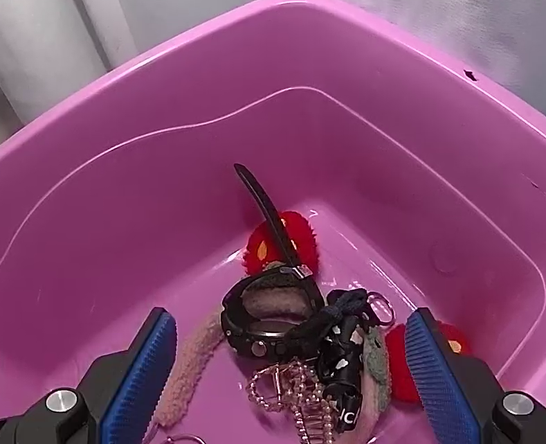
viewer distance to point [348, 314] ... 267 mm
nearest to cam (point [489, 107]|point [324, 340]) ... point [489, 107]
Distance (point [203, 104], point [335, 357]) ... 177 mm
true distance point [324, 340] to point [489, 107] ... 167 mm
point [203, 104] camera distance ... 261 mm
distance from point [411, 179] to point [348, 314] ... 94 mm
